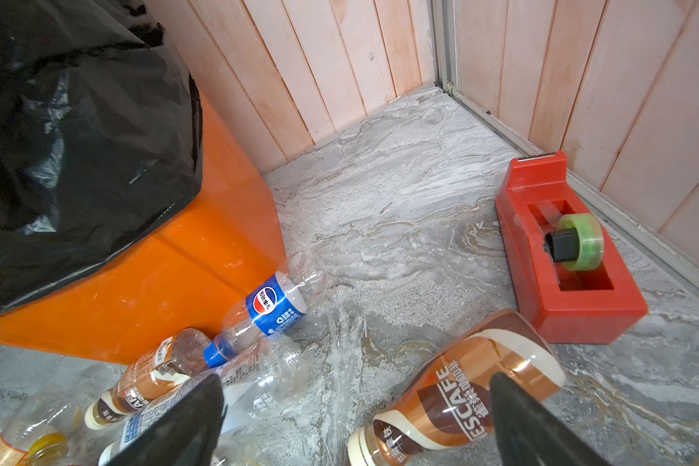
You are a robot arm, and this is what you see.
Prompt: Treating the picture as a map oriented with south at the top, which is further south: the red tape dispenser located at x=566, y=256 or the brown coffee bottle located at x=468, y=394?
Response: The red tape dispenser.

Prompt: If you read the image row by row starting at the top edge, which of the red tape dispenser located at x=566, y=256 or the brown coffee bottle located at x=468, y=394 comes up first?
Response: The red tape dispenser.

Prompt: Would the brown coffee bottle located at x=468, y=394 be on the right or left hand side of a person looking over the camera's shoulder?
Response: Right.

